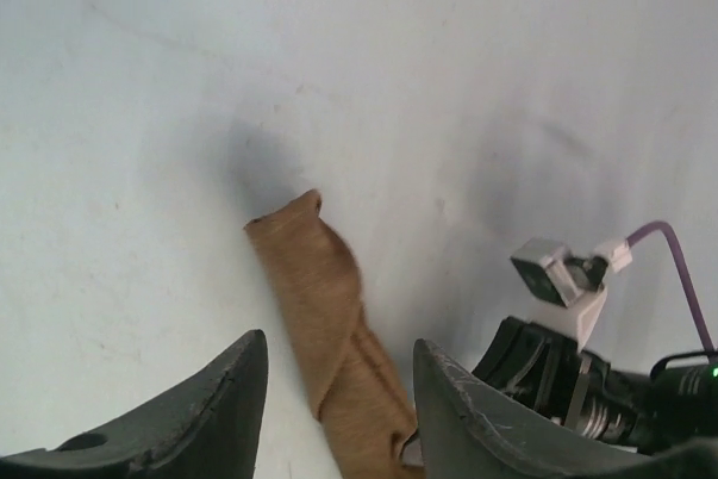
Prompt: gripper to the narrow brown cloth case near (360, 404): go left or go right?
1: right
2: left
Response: 1: right

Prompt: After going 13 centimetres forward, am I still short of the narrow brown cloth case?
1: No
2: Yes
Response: 1: No

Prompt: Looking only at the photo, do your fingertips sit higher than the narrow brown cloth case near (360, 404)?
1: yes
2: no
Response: 1: yes

